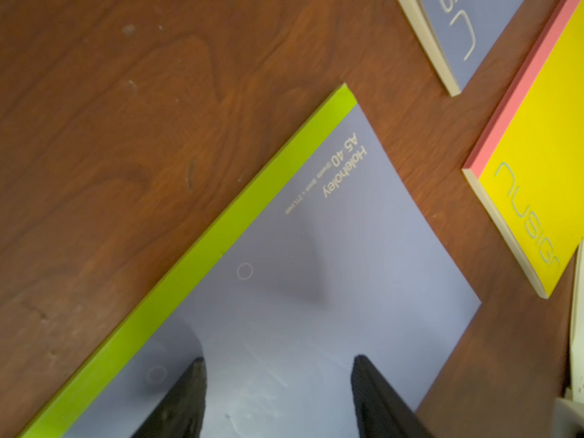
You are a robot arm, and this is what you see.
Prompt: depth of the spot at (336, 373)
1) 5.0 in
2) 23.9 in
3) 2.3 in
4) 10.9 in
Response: 1

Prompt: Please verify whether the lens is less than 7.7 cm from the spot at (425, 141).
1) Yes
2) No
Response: 2

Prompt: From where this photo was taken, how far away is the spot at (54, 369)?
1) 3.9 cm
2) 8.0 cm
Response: 2

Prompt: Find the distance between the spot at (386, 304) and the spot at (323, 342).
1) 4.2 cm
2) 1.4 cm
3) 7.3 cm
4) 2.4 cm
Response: 1

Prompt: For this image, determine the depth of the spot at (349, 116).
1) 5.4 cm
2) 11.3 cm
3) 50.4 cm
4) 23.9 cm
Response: 2

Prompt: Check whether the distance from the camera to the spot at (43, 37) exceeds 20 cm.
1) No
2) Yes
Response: 1

